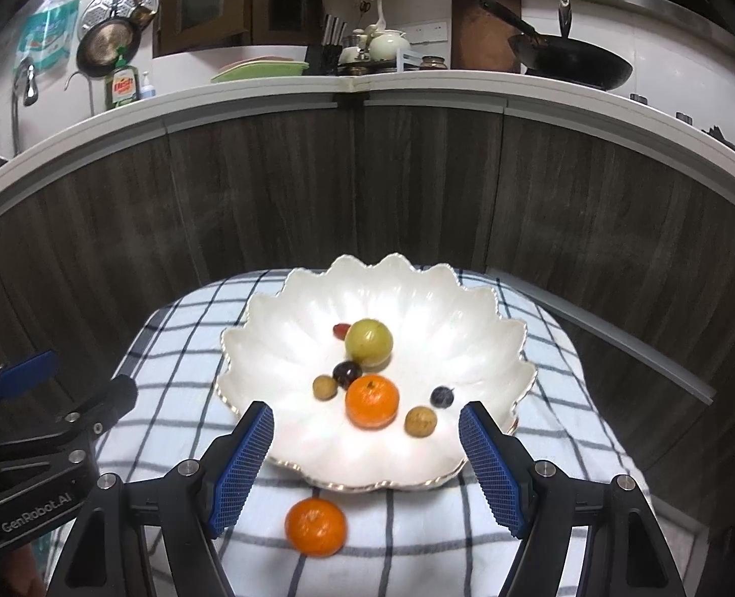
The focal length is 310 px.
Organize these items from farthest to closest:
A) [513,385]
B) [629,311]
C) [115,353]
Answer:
1. [115,353]
2. [629,311]
3. [513,385]

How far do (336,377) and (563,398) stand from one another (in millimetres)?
237

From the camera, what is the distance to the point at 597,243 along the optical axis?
1.348ft

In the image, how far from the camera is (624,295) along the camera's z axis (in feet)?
1.31

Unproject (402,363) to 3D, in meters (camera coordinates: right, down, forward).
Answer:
(0.037, 0.068, 0.319)

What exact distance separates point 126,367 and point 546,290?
689 mm

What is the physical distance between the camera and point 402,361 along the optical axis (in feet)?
1.06

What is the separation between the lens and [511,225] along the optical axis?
0.52 meters

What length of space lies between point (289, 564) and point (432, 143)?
673 mm

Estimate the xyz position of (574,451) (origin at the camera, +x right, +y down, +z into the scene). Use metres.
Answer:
(0.189, 0.135, 0.211)

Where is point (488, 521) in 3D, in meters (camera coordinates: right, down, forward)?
(0.093, 0.167, 0.177)

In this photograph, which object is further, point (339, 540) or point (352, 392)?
point (352, 392)

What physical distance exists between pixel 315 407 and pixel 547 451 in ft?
0.72

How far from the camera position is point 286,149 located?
595mm

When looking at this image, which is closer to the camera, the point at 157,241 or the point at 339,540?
the point at 339,540

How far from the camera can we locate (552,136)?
0.39m

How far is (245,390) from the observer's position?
0.24 metres

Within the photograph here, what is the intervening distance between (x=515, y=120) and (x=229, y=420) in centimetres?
59.4

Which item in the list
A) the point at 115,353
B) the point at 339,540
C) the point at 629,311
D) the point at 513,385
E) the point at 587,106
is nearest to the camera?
the point at 339,540

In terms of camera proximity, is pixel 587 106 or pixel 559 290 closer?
pixel 587 106

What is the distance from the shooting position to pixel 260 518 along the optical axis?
0.18 m

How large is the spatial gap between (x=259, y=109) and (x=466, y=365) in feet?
1.92

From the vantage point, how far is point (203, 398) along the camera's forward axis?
0.921 feet
